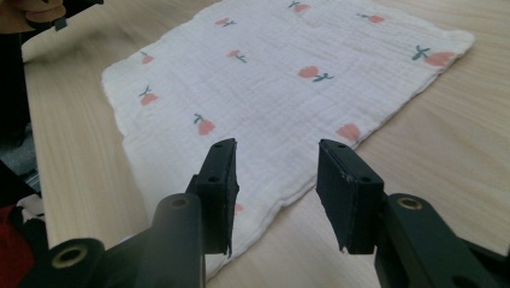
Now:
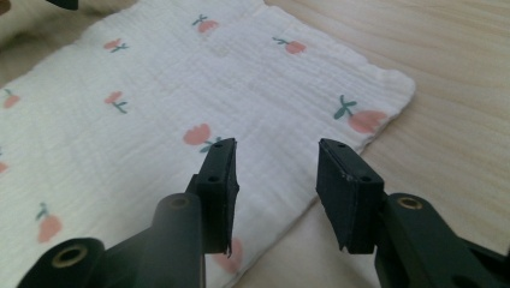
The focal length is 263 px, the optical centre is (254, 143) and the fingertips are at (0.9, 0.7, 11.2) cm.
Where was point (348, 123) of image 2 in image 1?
[424, 61]
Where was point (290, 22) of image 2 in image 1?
[369, 4]
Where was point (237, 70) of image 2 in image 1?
[331, 34]
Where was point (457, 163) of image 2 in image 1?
out of view
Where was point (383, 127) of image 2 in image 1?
[450, 63]
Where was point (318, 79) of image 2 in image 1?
[397, 37]
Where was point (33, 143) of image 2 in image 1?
[174, 83]
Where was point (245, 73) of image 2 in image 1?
[339, 36]
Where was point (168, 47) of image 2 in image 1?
[271, 22]
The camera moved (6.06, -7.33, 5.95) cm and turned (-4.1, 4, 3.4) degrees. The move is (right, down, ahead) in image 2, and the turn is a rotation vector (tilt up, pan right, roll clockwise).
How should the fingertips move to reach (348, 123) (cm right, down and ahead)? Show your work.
Match in image 1: (424, 61)
Lens distortion: small
Corrected for the turn = (424, 61) rotated by (4.1, -4, -3.4) degrees = (397, 34)
Disparity in y = 34 - 123 = -89 px
Pixels from centre = 34 - 143 = -109 px
Depth = (focal length · move down - pixels from centre · move ahead) / disparity = (263 · (-7.33) - (-109) · 5.95) / (-89) = (-1927.79 - (-648.55)) / (-89) = -1279.24 / (-89) = 14.4 cm
Right of the camera = (x - centre x) · depth / focal length = (348 - 254) · 14.4 / 263 = 5.1 cm
Down from the camera = (y - centre y) · depth / focal length = (123 - 143) · 14.4 / 263 = -1.1 cm
Offset = (right, down, depth) - fingertips = (5.1, -1.1, 14.4) - (0.9, 0.7, 11.2) = (4.2, -1.8, 3.2) cm
Between the fingers? no
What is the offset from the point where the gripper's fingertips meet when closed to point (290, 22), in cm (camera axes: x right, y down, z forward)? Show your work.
Match in image 1: (369, 4)
Lens distortion: small
Corrected for the turn = (369, 4) rotated by (4.1, -4, -3.4) degrees = (343, -23)
Disparity in x = 343 - 290 = 53 px
Pixels from centre = 343 - 254 = 89 px
Depth = (focal length · move right - pixels from centre · move ahead) / disparity = (263 · 6.06 - 89 · 5.95) / 53 = (1593.78 - 529.55) / 53 = 1064.23 / 53 = 20.1 cm
Right of the camera = (x - centre x) · depth / focal length = (290 - 254) · 20.1 / 263 = 2.8 cm
Down from the camera = (y - centre y) · depth / focal length = (22 - 143) · 20.1 / 263 = -9.2 cm
Offset = (right, down, depth) - fingertips = (2.8, -9.2, 20.1) - (0.9, 0.7, 11.2) = (1.9, -9.9, 8.9) cm
Between the fingers? no
